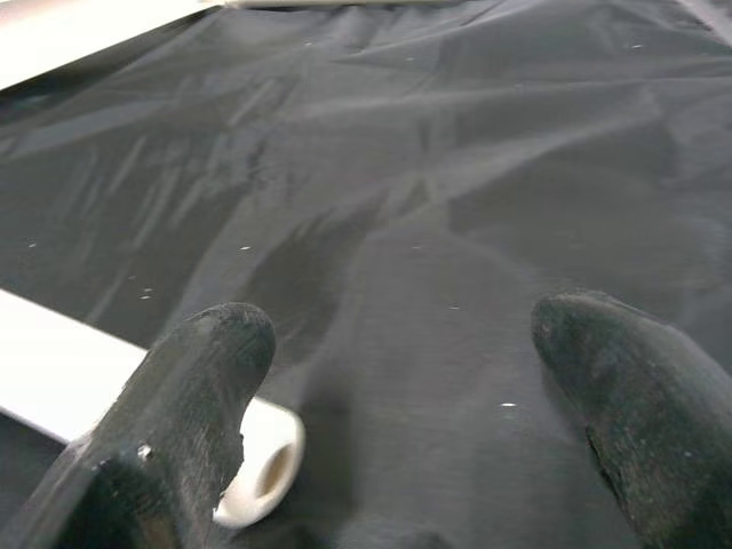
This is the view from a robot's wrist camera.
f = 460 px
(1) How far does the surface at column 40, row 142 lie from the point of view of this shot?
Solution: 295 mm
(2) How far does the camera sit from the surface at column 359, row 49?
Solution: 373 mm
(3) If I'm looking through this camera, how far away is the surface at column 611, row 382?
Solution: 76 mm
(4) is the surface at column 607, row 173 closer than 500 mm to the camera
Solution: yes
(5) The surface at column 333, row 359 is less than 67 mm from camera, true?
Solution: no
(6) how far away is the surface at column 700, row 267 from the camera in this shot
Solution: 154 mm
